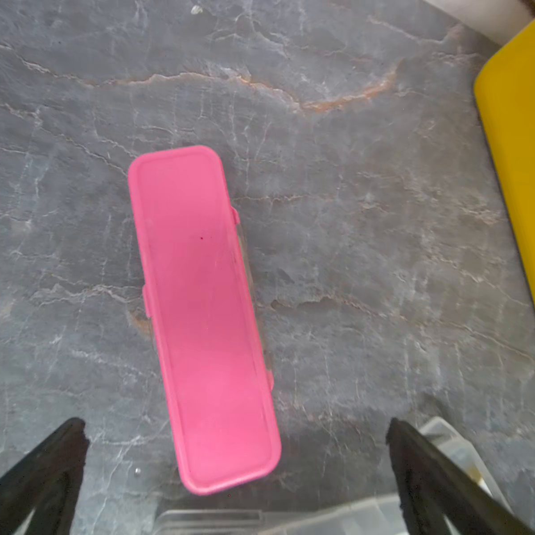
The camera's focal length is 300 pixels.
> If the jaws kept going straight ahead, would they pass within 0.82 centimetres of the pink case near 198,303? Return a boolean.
false
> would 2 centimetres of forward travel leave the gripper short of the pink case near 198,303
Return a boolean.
true
